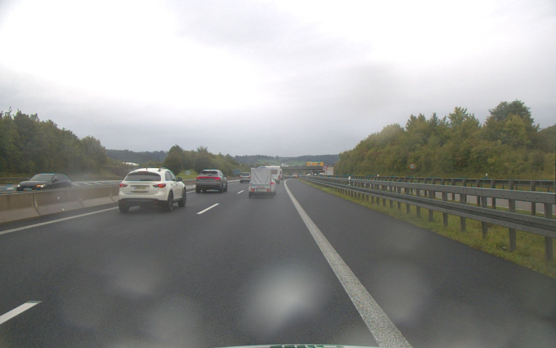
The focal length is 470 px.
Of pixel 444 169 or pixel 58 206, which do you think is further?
pixel 444 169

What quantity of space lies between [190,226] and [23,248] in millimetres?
4737

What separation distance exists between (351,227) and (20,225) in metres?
9.42

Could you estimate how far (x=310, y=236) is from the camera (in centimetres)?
1137

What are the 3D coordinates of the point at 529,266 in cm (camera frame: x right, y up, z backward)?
(426, -156, -806)

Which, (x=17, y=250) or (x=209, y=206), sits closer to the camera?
(x=17, y=250)

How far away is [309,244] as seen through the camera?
33.2 feet

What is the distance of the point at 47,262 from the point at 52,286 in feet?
5.76

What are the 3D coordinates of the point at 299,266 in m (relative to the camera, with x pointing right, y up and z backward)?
(0.28, -1.48, -7.68)

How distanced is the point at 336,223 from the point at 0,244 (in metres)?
8.64

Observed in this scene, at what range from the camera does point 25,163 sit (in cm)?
7890

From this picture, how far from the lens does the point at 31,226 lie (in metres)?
12.9

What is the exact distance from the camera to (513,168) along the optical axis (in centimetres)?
4203

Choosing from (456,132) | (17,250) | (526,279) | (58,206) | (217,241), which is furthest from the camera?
(456,132)

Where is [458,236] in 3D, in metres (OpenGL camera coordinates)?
(4.30, -1.51, -11.39)

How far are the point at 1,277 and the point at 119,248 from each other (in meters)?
2.78

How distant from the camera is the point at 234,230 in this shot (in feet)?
40.6

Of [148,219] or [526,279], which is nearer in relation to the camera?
[526,279]

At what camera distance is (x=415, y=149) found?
79.9 meters

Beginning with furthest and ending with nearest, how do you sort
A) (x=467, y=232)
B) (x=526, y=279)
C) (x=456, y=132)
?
(x=456, y=132), (x=467, y=232), (x=526, y=279)

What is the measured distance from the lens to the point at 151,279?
672 centimetres

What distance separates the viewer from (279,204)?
23.2 m

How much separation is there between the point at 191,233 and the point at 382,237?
4.74 m
